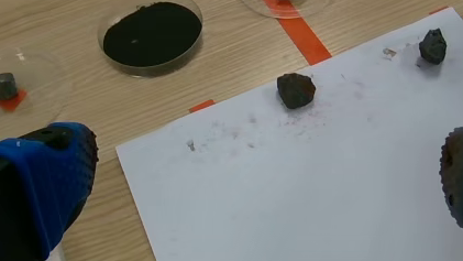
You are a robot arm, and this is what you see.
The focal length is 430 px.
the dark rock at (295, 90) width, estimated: 1.0 inches
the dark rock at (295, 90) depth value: 12.2 inches
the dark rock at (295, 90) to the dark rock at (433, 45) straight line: 4.3 inches
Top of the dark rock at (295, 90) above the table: 0.7 inches
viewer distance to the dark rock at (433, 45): 12.6 inches
